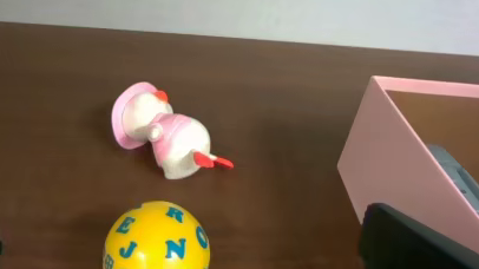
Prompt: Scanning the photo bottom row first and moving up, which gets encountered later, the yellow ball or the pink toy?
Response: the pink toy

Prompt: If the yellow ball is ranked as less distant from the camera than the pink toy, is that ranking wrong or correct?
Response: correct

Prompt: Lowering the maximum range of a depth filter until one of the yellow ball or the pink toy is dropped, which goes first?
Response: the pink toy

